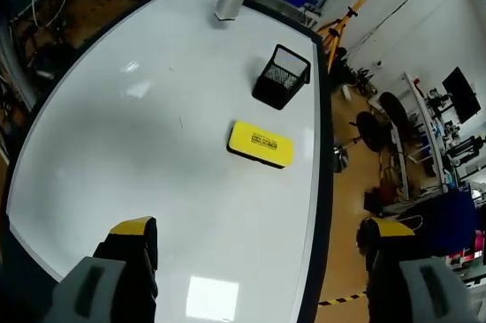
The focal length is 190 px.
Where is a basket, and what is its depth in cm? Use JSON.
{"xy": [285, 74], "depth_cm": 30.3}
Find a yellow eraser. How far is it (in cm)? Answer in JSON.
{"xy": [254, 143], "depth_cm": 29.7}
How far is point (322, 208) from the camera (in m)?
0.331
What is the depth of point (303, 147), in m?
0.372
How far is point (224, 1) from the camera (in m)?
0.321
